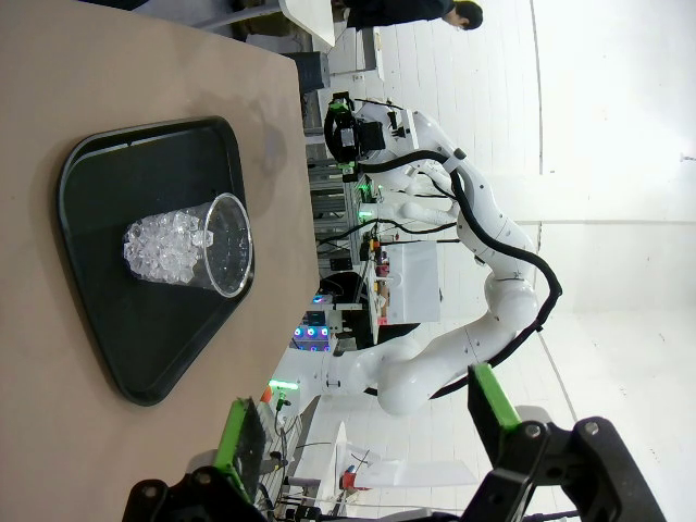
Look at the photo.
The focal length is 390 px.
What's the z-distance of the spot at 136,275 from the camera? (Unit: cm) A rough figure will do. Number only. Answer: 34
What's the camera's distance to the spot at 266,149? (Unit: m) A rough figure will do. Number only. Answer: 0.68
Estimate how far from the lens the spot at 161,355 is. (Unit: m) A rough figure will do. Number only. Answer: 0.39
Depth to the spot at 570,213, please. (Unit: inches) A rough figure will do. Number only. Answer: 147
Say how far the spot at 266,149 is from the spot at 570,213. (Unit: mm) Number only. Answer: 3948
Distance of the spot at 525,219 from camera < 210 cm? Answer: No.
